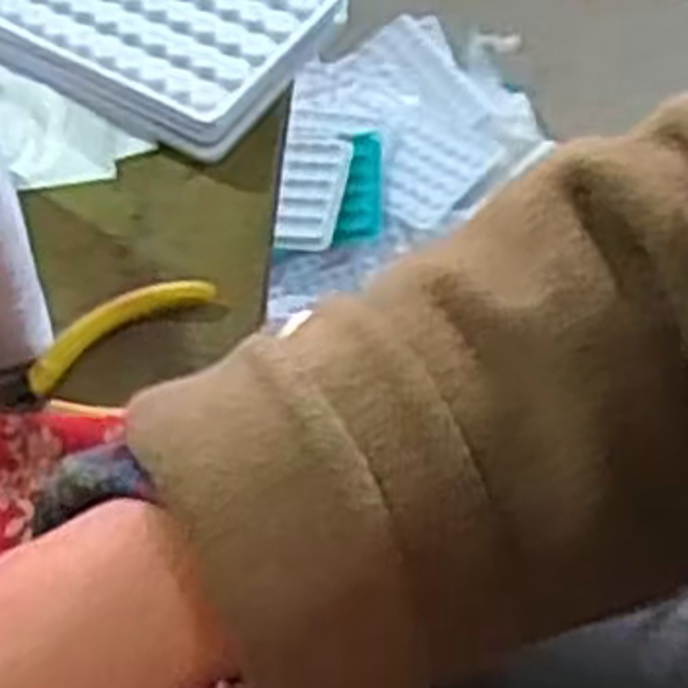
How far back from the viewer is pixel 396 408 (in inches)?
11.16

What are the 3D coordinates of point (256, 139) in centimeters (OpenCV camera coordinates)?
(-3.2, -7.4, 49.3)

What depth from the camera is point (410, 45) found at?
1.065 meters

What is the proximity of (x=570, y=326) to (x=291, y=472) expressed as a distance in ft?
0.228

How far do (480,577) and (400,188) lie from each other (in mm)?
704

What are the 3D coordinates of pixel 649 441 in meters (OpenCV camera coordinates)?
(0.064, 0.021, 0.299)

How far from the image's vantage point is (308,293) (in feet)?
3.085

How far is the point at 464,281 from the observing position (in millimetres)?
308

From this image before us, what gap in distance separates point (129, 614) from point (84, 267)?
0.225 metres

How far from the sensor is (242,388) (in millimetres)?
286

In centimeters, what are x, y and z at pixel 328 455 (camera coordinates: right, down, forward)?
(-0.3, 2.2, 27.6)

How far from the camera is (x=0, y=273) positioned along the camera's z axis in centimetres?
39.5

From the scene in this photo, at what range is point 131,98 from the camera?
493mm

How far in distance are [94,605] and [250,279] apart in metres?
0.225

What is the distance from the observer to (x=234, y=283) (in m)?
0.470

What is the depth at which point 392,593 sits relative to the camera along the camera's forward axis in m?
0.285

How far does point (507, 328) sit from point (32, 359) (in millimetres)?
197
